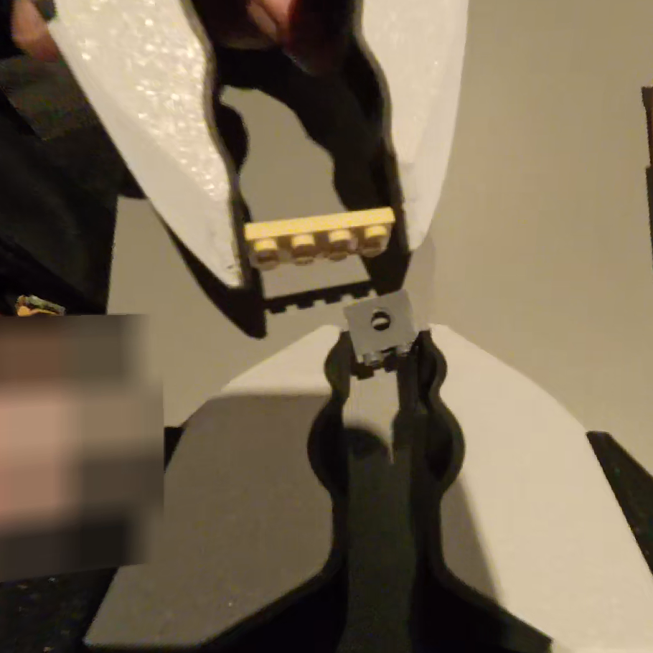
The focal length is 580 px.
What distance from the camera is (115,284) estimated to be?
18.3 centimetres

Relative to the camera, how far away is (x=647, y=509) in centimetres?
7.4

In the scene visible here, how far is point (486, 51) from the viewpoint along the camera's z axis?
0.663 feet

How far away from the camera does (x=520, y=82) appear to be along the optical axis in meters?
0.196

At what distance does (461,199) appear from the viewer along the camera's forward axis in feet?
0.594

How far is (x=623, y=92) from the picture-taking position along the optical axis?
189 mm

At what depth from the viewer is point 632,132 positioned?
0.598 ft

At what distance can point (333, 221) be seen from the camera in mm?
126
